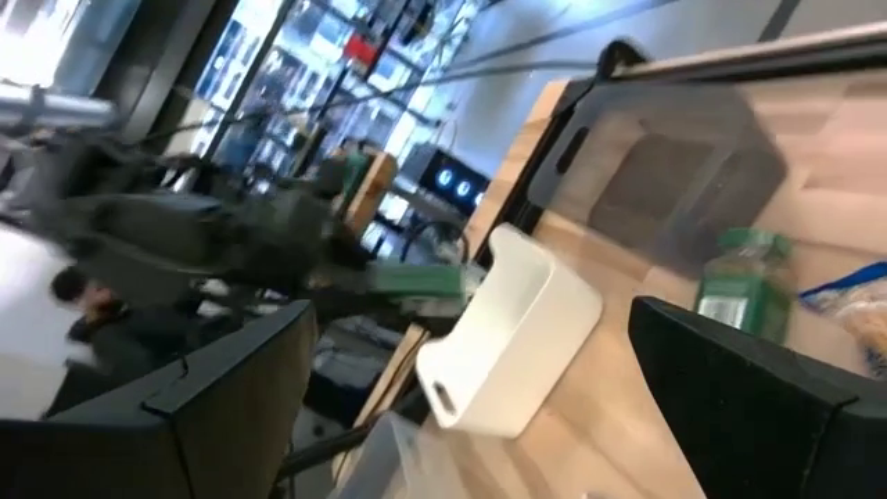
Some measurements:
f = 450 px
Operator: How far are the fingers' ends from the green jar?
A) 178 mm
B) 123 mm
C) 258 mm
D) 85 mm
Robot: C) 258 mm
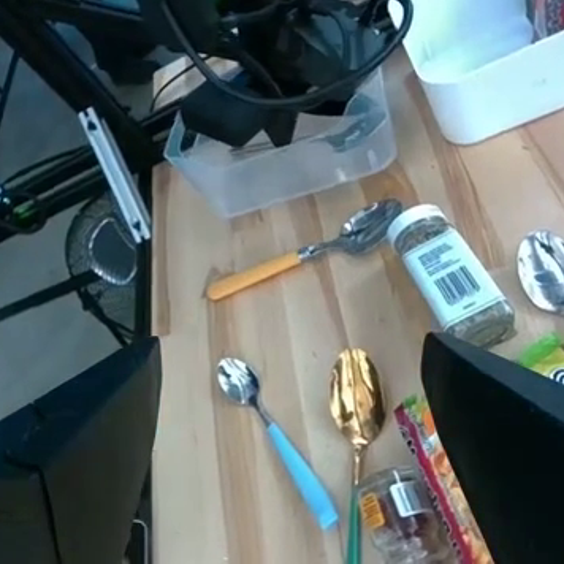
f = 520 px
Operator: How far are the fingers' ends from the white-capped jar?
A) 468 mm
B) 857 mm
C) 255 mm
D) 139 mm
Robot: C) 255 mm
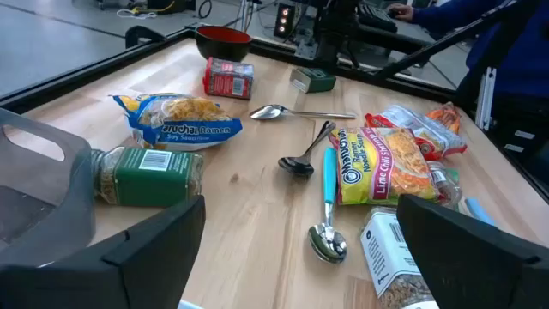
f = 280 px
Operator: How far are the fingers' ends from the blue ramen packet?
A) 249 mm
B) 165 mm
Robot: A) 249 mm
